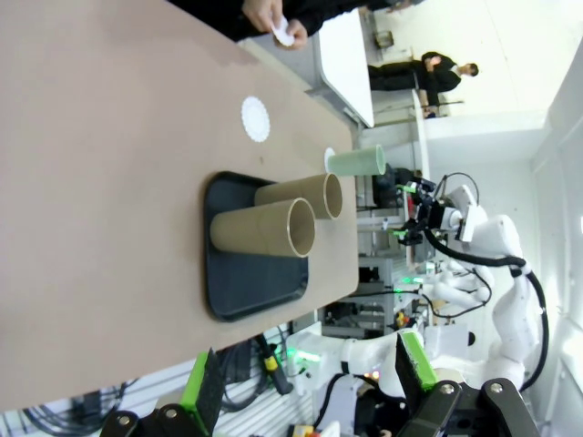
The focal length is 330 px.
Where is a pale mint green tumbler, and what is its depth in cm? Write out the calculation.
Position in the image: (363, 161)
Edge pixels: (354, 150), (356, 175)
Size in the image = sqrt((356 - 354)^2 + (175 - 150)^2) = 25 px
Physical size ≈ 7.1 cm
Distance from the camera = focal length * physical size / size in the image = 330 * 7.1 / 25 = 93.7 cm
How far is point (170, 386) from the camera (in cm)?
60.3
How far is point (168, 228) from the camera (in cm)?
45.9
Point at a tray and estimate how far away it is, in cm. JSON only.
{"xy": [246, 284], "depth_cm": 61.1}
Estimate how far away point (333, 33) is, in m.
1.05
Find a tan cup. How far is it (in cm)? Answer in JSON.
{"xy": [278, 229], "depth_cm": 45.5}
